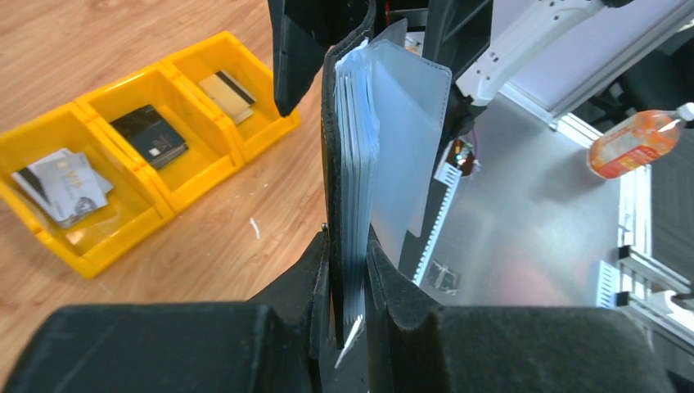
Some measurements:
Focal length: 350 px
I need to know which is nearer the camera, point 192,87 or point 300,129. Tell me briefly.
Answer: Should be point 192,87.
how far point 318,246 from point 475,205
Tell me briefly.
Answer: 58.9 centimeters
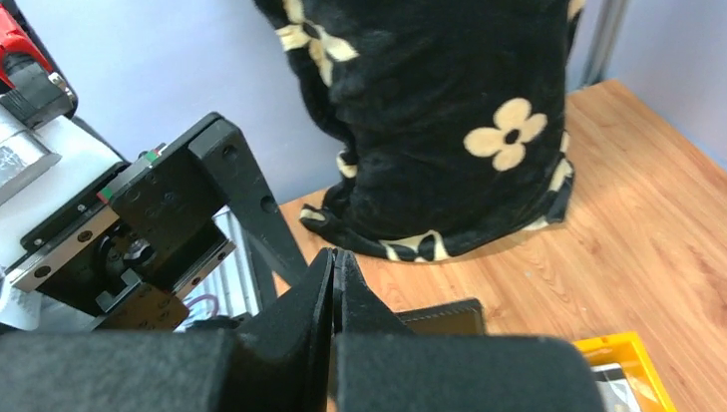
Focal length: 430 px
I need to know which is nearer the camera, point 489,122 or point 210,248. Tell me briefly.
Answer: Should be point 210,248.
how far point 683,377 from point 96,205
Tell me briefly.
Answer: 62.6 centimeters
